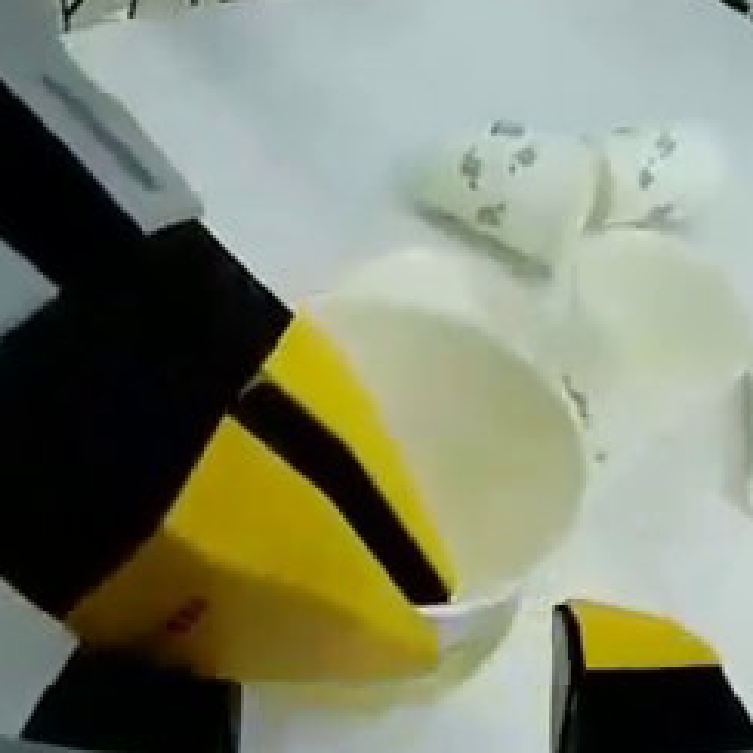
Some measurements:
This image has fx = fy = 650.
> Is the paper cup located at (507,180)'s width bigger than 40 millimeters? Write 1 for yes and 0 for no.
1
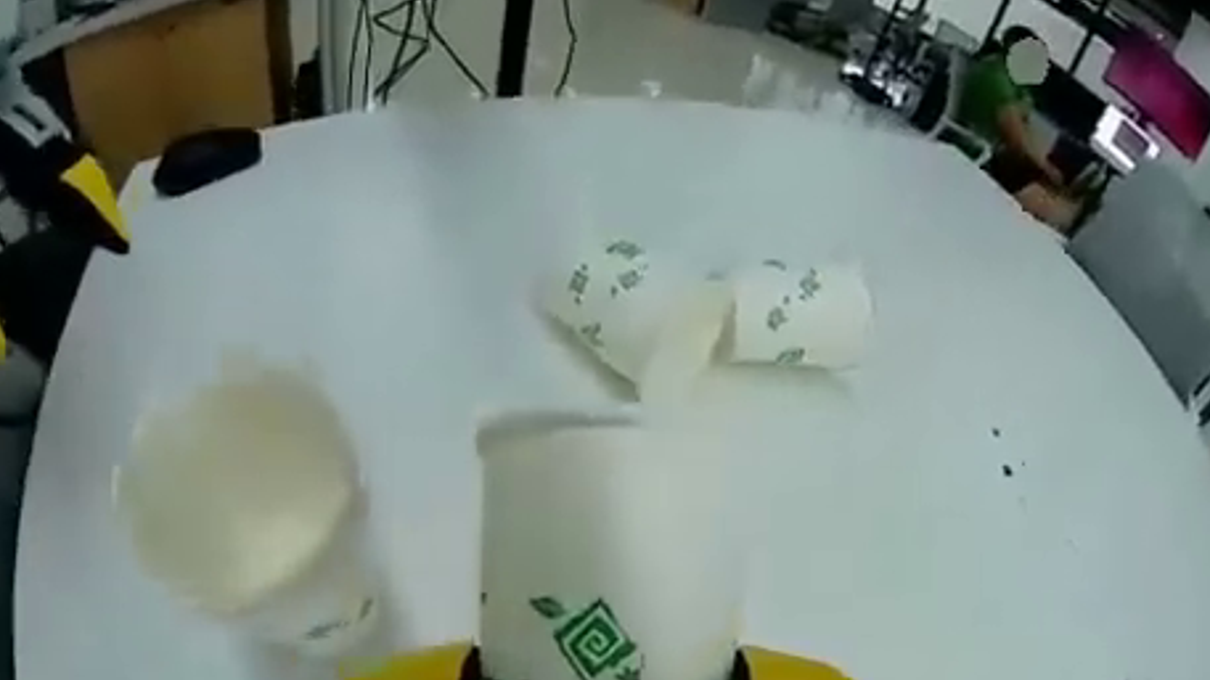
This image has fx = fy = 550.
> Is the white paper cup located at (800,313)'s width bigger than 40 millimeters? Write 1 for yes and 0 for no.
1
